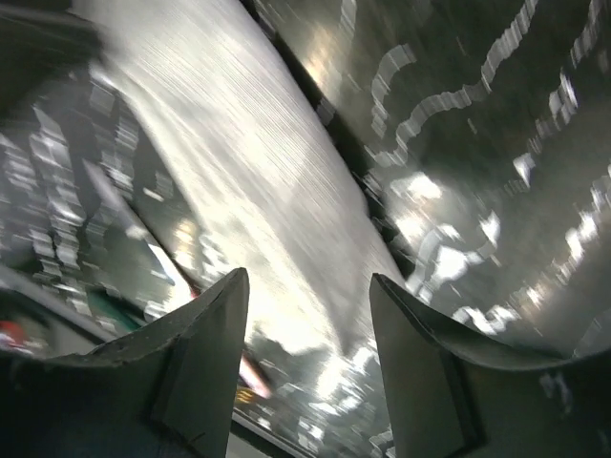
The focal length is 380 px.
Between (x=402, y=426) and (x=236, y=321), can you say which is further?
(x=236, y=321)

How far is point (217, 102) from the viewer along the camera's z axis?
0.20 m

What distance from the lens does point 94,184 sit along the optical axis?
29.5cm

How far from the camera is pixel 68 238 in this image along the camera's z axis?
1.126ft

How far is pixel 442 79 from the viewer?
6.62 inches

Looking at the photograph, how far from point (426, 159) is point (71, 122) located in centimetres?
25.3

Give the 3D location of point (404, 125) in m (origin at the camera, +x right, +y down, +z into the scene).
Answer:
(0.047, -0.053, 0.184)

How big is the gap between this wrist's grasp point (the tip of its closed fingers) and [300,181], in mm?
64

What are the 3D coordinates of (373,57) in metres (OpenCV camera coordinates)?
(0.030, -0.083, 0.175)

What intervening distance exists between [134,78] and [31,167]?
180 millimetres

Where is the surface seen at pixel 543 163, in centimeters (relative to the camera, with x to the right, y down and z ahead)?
(10.6, -3.1, 16.8)

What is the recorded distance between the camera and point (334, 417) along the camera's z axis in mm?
311

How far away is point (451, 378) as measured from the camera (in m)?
0.06

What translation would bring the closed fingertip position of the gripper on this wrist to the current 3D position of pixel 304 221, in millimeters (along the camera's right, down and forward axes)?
(-1, -25, 48)

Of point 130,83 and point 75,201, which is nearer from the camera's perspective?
point 130,83

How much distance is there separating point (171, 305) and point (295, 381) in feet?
0.41

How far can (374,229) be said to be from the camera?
20.7 cm

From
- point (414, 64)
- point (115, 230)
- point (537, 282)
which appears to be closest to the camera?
point (414, 64)

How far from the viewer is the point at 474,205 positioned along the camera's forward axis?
188 millimetres

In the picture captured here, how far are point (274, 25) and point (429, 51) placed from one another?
0.254 feet

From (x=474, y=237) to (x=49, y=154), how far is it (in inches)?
12.64

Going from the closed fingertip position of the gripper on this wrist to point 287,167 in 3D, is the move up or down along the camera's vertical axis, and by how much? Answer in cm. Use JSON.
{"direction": "up", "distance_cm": 5.3}

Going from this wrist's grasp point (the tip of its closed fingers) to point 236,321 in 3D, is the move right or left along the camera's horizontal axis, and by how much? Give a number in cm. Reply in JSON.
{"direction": "left", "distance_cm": 2.4}

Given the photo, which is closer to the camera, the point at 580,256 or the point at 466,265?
the point at 580,256

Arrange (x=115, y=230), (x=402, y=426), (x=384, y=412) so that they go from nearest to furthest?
(x=402, y=426) → (x=384, y=412) → (x=115, y=230)

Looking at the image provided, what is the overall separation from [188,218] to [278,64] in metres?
0.13

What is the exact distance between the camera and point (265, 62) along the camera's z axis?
186 mm
